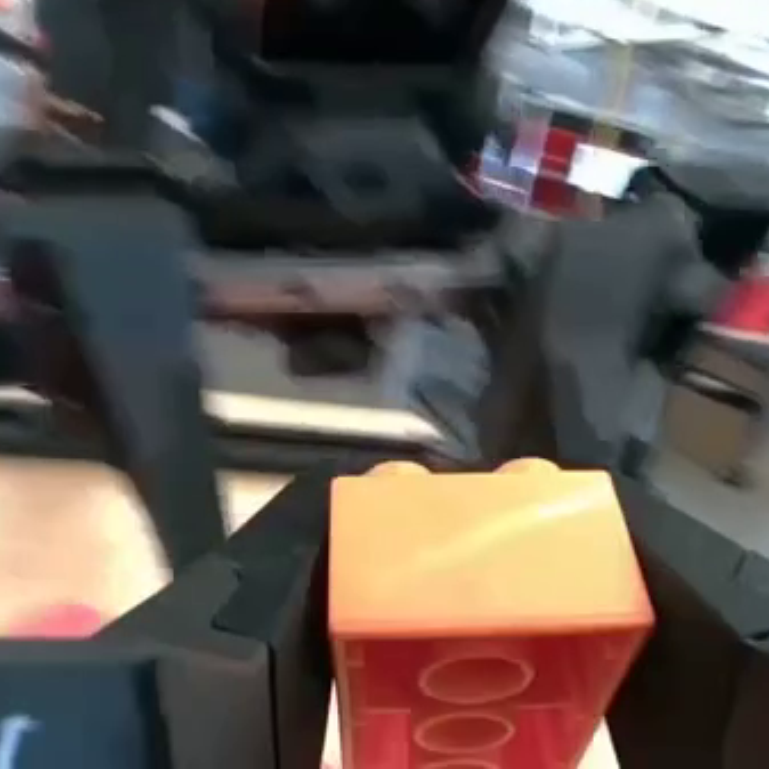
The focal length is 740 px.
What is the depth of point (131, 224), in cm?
11.8
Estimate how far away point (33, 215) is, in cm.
12.0
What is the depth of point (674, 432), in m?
3.790
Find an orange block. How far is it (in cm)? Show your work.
Location: (489, 596)
Endpoints: (329, 613), (651, 613)
Span in pixels = 651 - 329 = 322 px
Actual span ≈ 3.2 cm
Depth = focal length × actual span / span in pixels = 740 × 3.2 / 322 = 7.4 cm
